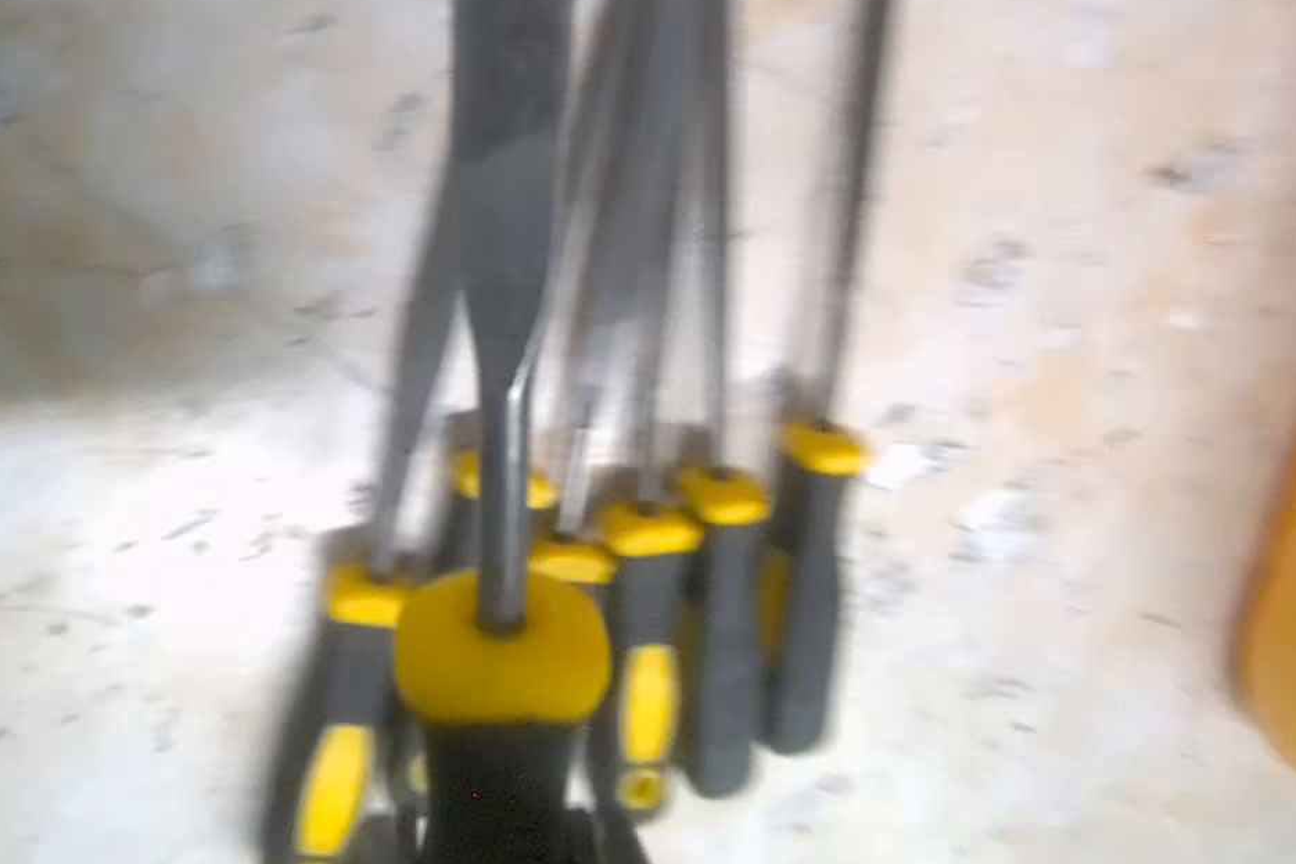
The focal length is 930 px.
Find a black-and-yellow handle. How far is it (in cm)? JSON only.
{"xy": [720, 649], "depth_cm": 16.9}
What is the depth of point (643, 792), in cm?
17.6
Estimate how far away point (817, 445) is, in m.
0.169
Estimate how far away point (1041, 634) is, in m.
0.217
